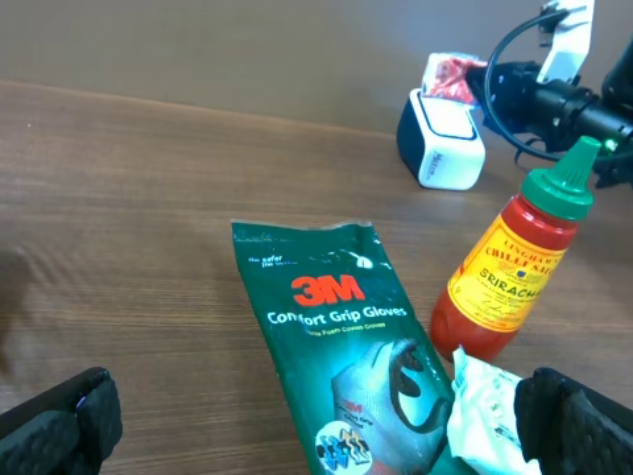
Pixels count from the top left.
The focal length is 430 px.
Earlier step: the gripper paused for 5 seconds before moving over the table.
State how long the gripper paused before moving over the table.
5 seconds
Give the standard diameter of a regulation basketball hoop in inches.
18 inches
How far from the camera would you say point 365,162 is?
56.6 centimeters
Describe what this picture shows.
A wooden table holds a green 3M glove package, a red sauce bottle with a green cap, a white crumpled packet and a small white and dark box, with black gripper fingers at the lower edges and part of a robot arm at the upper right.
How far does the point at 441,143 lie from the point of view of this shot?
52.0 centimeters
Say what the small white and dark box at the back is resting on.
It is resting on the brown wooden table.
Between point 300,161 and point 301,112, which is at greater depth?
point 301,112
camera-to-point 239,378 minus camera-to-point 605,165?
-7.7 centimeters
